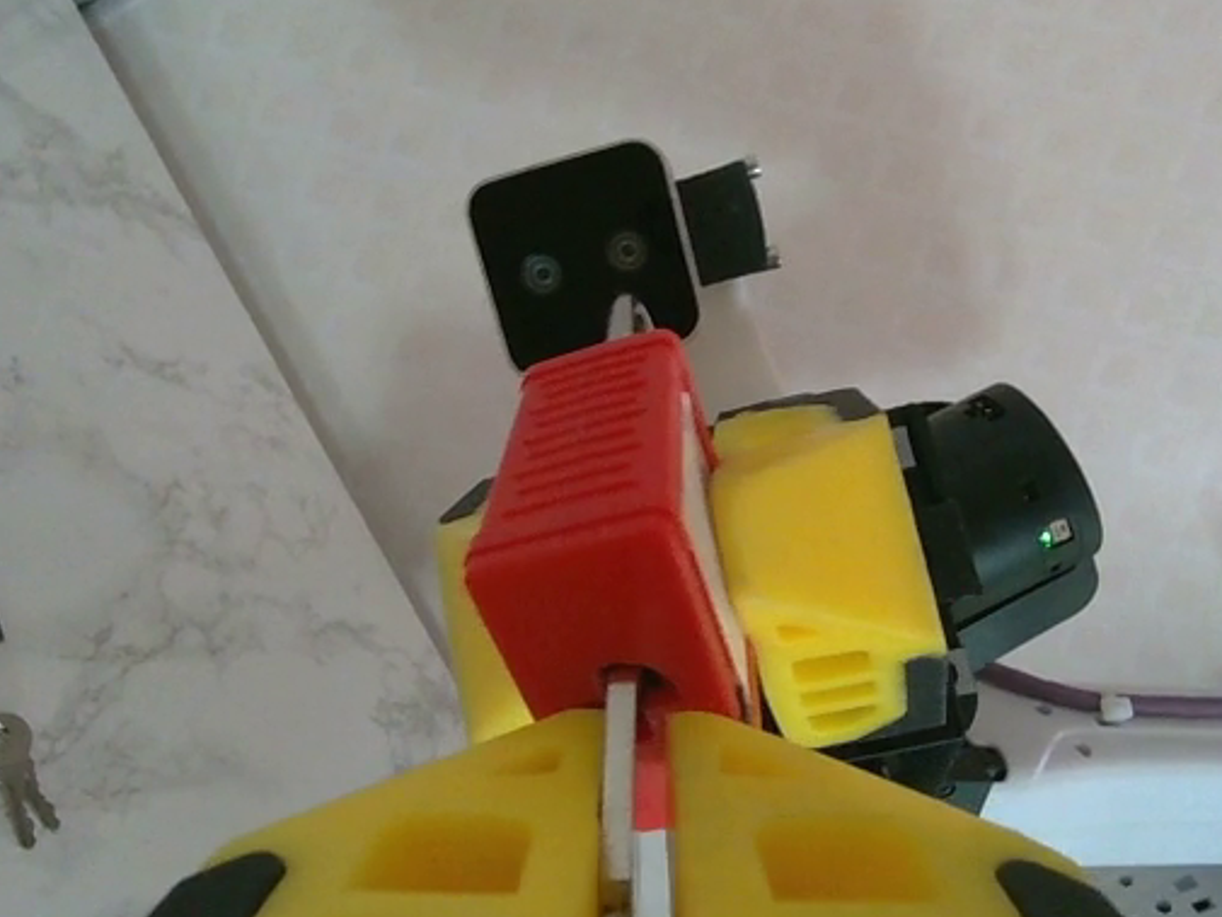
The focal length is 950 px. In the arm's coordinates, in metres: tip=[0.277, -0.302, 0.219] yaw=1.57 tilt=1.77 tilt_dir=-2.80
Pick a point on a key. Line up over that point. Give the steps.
Key: at (625, 765)
Going straight down, the gripper lands at: (642, 760)
Error right in the picture ≈ -0.006 m
Error up in the picture ≈ -0.016 m
Picture right, in the arm's axes = (cos(yaw), sin(yaw)) = (cos(1.57), sin(1.57)) = (0.001, 1.000)
Picture up, in the arm's axes = (-sin(yaw), cos(yaw)) = (-1.000, 0.001)
Move = error right × picture right + error up × picture up = -0.006 × (0.001, 1.000) + (-0.016) × (-1.000, 0.001) = (0.016, -0.006) m
Target = tip + move = (0.277, -0.302) + (0.016, -0.006) = (0.293, -0.308) m
Distance to move = √(0.016² + (-0.006)²) = 0.017 m
Lined up before the move (within 0.02 m)? 0.017 < 0.02, so yes
